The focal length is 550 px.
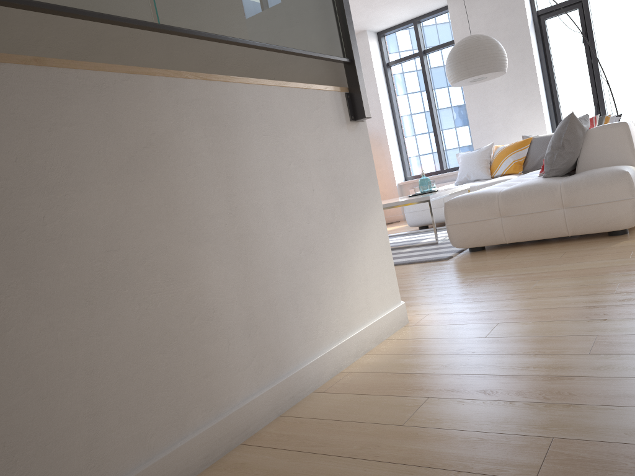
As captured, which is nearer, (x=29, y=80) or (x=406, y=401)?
(x=29, y=80)

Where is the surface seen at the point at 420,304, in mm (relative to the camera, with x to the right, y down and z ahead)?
(516, 335, 2762)

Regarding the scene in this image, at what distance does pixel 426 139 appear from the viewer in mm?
8718

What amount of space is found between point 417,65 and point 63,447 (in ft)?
27.4

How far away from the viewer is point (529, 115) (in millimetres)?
7378

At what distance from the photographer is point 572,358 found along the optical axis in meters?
1.66

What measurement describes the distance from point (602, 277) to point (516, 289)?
1.25 ft

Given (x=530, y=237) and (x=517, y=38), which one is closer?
(x=530, y=237)

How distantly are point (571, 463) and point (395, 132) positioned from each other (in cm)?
804

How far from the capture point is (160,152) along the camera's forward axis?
1450mm

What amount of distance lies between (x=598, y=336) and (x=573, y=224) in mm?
2000

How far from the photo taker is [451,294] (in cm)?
286

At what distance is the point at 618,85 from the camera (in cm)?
715

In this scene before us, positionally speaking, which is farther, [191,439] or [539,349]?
[539,349]

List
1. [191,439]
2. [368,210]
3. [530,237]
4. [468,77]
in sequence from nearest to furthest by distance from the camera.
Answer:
[191,439], [368,210], [530,237], [468,77]

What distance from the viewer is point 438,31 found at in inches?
327

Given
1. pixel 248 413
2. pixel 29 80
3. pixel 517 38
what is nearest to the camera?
pixel 29 80

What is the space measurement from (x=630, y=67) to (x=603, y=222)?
4.66 meters

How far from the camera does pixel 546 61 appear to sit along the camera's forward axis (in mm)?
7544

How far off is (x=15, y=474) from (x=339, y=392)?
97 centimetres

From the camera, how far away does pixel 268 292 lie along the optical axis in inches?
68.3

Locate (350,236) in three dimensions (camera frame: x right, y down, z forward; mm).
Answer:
(128, -6, 2170)

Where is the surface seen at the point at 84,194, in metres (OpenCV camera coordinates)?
(-0.53, -0.10, 1.26)
